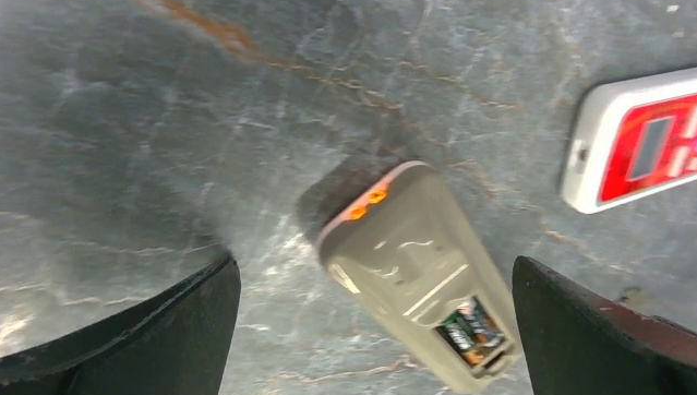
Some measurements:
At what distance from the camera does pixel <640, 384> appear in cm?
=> Roughly 7.2 cm from the viewpoint.
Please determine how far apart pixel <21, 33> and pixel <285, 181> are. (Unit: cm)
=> Approximately 7.1 cm.
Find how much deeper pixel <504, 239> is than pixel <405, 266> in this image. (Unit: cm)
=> Roughly 5.1 cm farther from the camera.
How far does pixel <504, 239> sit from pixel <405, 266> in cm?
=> The distance is about 7.2 cm.
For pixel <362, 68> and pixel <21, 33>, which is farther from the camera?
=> Farther: pixel <362, 68>
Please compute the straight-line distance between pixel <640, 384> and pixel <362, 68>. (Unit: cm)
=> About 10.4 cm apart.
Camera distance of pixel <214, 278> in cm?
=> Around 13.1 cm.
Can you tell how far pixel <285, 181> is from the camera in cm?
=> I'd say 14.6 cm.
